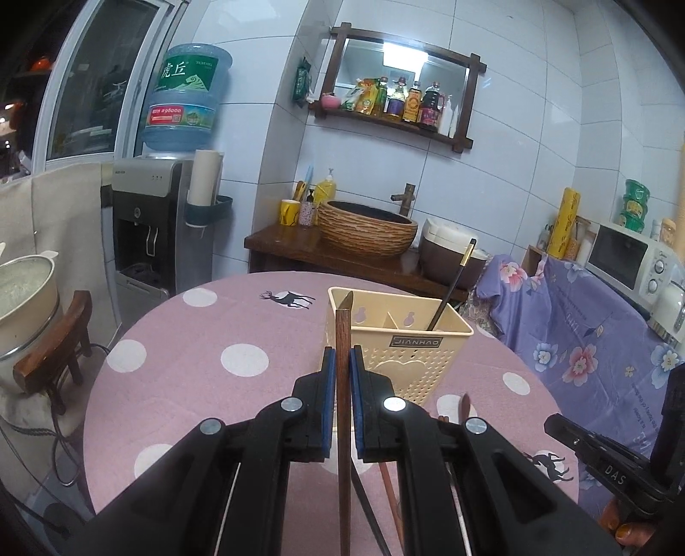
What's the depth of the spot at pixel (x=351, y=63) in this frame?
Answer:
929 millimeters
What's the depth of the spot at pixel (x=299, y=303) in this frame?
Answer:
530 millimeters
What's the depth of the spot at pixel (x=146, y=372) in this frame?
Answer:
263 millimeters
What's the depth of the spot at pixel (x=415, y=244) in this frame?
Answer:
1171 millimeters
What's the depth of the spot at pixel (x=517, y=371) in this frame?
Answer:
444 millimeters
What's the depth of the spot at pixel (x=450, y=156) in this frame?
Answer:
1060 millimeters
